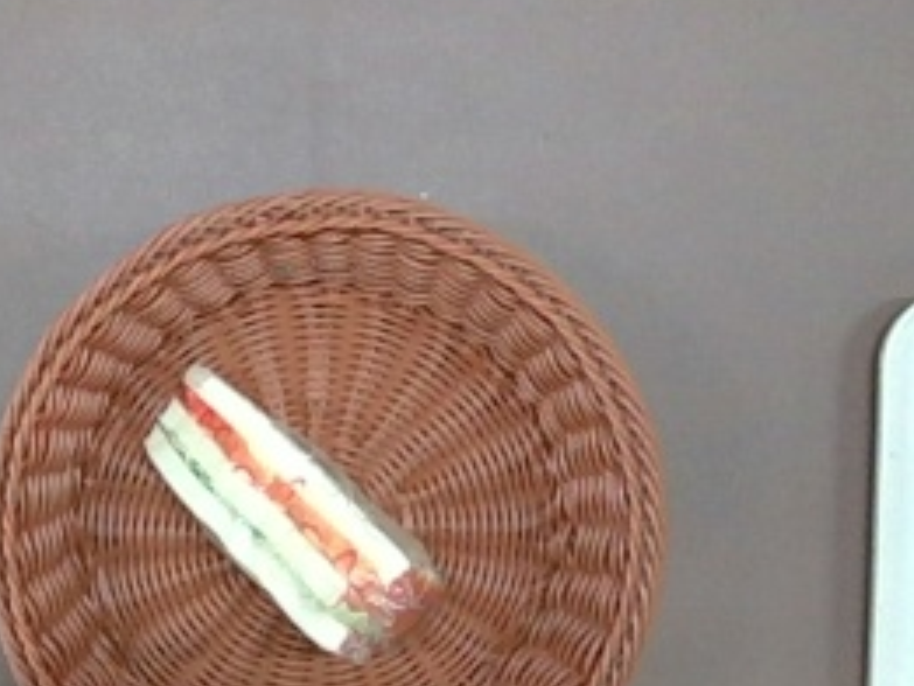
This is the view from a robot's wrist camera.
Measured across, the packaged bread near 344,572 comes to five centimetres.
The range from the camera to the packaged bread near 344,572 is fifty-two centimetres.
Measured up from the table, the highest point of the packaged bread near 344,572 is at thirteen centimetres.
